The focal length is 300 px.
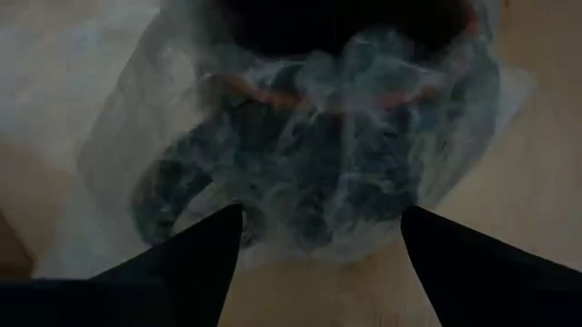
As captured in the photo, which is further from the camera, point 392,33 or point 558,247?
point 558,247

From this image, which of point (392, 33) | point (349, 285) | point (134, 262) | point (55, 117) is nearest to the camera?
point (134, 262)

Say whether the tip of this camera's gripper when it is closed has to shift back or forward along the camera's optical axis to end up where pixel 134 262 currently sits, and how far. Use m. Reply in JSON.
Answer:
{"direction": "back", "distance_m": 0.046}

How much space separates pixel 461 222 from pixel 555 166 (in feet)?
0.268

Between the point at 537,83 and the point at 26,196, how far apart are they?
371 mm

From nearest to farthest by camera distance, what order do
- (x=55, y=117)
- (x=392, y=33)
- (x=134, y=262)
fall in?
(x=134, y=262) → (x=392, y=33) → (x=55, y=117)

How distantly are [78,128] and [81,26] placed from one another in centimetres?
12.6

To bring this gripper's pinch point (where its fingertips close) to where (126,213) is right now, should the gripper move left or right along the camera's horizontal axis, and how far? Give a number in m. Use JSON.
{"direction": "left", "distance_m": 0.113}

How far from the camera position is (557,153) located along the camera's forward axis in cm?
19.6

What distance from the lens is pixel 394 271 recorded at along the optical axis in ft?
0.528

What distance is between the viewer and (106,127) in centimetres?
21.4

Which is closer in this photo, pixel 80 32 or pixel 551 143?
pixel 551 143

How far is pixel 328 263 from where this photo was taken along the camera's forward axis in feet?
0.536

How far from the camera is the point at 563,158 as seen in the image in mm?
195

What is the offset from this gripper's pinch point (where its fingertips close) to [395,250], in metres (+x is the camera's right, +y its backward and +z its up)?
(0.048, -0.057, -0.029)

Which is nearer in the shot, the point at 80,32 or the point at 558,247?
the point at 558,247

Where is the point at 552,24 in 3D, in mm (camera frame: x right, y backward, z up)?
(221, -249, 121)

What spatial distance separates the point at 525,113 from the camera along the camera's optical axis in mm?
212

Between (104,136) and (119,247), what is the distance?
0.087m

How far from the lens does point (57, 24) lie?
27.6 cm

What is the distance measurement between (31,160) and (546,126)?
0.362 meters

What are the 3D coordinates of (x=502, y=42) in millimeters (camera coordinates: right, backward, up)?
(175, -244, 104)

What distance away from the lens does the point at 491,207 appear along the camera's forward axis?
17.9 cm

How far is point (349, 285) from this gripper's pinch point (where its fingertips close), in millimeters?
69

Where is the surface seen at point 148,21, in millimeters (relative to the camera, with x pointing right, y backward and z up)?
(-136, -274, 136)

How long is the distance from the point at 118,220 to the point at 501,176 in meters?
0.243

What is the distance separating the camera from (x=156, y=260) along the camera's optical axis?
0.064 metres
